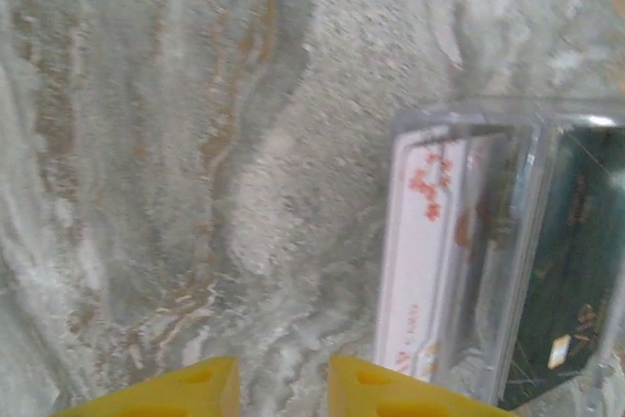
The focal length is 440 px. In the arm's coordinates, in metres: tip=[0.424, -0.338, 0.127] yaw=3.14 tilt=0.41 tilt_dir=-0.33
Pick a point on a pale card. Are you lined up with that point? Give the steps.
Pale card: pixel (426, 262)
Where the gripper would land: (375, 229)
Offset right in the picture ≈ 0.024 m
Offset up in the picture ≈ 0.010 m, ignoring height (the point only appears below the landing spot because of the viewpoint)
Picture right, in the arm's axes = (cos(yaw), sin(yaw)) = (cos(3.14), sin(3.14)) = (-1.000, 0.002)
Picture up, in the arm's axes = (-sin(yaw), cos(yaw)) = (-0.002, -1.000)
Move = offset right * picture right + offset up * picture up = 0.024 * (-1.000, 0.002) + 0.010 * (-0.002, -1.000) = (-0.024, -0.010) m
New position = tip + move = (0.424, -0.338) + (-0.024, -0.010) = (0.400, -0.348) m
Distance to move = sqrt((-0.024)^2 + (-0.010)^2) = 0.026 m
Lined up (within 0.02 m)? 0.026 >= 0.02, so no
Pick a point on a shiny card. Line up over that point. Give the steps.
Shiny card: pixel (570, 251)
Where the gripper would land: (375, 229)
Offset right in the picture ≈ 0.063 m
Offset up in the picture ≈ 0.013 m, ignoring height (the point only appears below the landing spot because of the viewpoint)
Picture right, in the arm's axes = (cos(yaw), sin(yaw)) = (cos(3.14), sin(3.14)) = (-1.000, 0.002)
Picture up, in the arm's axes = (-sin(yaw), cos(yaw)) = (-0.002, -1.000)
Move = offset right * picture right + offset up * picture up = 0.063 * (-1.000, 0.002) + 0.013 * (-0.002, -1.000) = (-0.063, -0.013) m
New position = tip + move = (0.424, -0.338) + (-0.063, -0.013) = (0.361, -0.351) m
Distance to move = sqrt((-0.063)^2 + (-0.013)^2) = 0.064 m
Already lined up (within 0.02 m)? 0.064 >= 0.02, so no
